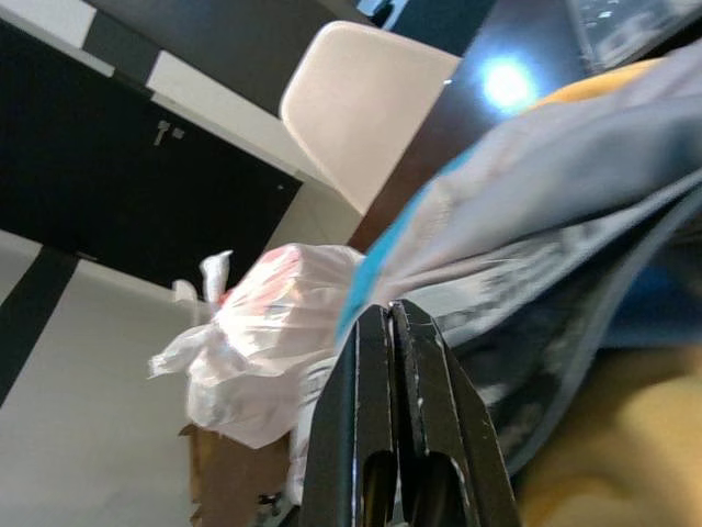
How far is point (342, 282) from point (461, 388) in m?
0.332

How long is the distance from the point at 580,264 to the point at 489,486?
0.202ft

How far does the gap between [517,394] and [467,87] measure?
1.378ft

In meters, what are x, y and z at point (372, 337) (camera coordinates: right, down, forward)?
(0.004, 0.015, 0.089)

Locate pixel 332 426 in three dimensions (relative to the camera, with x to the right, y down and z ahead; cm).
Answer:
(-0.3, 2.6, 7.1)

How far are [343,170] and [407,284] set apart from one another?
2.706 ft

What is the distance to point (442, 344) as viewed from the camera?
87mm

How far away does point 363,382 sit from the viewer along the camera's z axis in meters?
0.077

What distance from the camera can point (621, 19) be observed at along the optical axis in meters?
0.277

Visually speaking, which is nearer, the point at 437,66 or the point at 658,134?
the point at 658,134

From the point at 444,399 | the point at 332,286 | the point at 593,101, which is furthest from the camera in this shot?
the point at 332,286

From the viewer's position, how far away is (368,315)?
0.322ft

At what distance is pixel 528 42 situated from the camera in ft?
1.298

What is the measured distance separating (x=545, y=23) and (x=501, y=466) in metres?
0.418

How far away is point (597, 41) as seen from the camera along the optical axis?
28.9 centimetres

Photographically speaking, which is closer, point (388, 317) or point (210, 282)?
point (388, 317)

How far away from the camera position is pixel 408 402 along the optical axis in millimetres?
75

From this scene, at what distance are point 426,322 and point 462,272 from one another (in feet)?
0.156

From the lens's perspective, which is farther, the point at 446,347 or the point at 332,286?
the point at 332,286

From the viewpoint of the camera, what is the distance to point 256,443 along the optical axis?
390mm

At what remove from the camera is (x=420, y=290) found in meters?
0.140

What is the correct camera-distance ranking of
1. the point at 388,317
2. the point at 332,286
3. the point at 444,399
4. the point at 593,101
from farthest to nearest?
1. the point at 332,286
2. the point at 593,101
3. the point at 388,317
4. the point at 444,399

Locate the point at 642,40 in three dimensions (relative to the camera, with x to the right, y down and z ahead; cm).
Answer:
(16.5, -12.7, 25.5)
